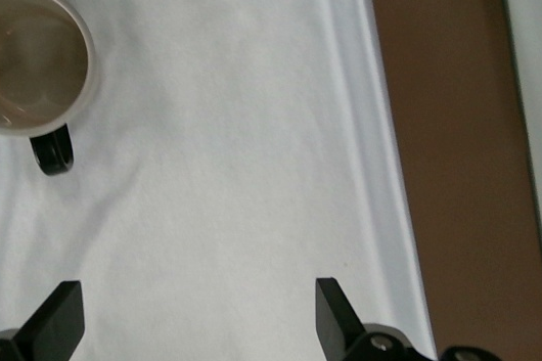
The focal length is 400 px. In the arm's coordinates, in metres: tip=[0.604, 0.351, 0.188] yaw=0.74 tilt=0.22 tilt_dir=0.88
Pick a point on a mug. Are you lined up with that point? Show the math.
Mug: at (9, 52)
Spot straight below the gripper: (164, 191)
Gap right in the picture ≈ -0.119 m
Gap up in the picture ≈ 0.119 m
Picture right, in the arm's axes = (cos(yaw), sin(yaw)) = (cos(0.74), sin(0.74)) = (0.738, 0.674)
Picture up, in the arm's axes = (-sin(yaw), cos(yaw)) = (-0.674, 0.738)
Move = gap right × picture right + gap up × picture up = -0.119 × (0.738, 0.674) + 0.119 × (-0.674, 0.738) = (-0.168, 0.008) m
New position = tip + move = (0.604, 0.351) + (-0.168, 0.008) = (0.436, 0.359) m
Distance to move = √((-0.168)² + 0.008²) = 0.168 m
Lined up (within 0.02 m)? 0.168 ≥ 0.02, so no
